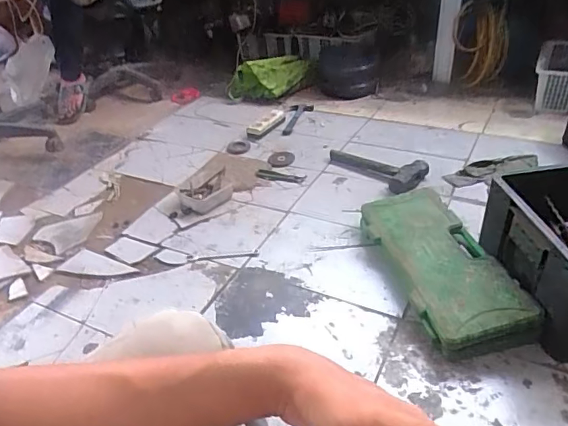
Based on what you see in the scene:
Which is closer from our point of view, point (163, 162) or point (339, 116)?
point (163, 162)

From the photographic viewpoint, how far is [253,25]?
214.7 cm

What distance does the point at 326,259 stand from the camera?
3.999 feet

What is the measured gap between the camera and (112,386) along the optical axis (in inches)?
11.58

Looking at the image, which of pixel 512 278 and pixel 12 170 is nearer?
pixel 512 278

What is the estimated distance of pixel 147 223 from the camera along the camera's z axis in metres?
1.38

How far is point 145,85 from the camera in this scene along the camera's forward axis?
2.17 metres

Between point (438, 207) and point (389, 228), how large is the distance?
13.4 cm

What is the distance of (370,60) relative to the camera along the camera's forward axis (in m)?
1.89

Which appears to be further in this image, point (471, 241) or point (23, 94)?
point (23, 94)

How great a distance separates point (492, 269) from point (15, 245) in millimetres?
1216

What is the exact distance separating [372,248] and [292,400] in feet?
3.12

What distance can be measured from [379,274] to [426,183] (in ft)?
1.41

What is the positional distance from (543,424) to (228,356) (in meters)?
0.76

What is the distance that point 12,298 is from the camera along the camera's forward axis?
3.724 feet

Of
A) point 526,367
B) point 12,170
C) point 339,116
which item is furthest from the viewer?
point 339,116

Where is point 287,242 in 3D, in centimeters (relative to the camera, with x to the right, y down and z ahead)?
(0.9, 7.9, 130.5)

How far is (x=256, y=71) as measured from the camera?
6.500ft

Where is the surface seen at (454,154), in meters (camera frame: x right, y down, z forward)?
(0.572, -0.196, 1.645)

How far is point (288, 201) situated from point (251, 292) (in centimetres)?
38.6

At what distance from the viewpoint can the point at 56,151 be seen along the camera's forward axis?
1.74 metres

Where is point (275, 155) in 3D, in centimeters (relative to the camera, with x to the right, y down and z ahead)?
(-2.9, -20.1, 169.0)

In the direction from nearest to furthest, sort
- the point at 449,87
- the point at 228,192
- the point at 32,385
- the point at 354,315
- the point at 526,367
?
the point at 32,385
the point at 526,367
the point at 354,315
the point at 228,192
the point at 449,87
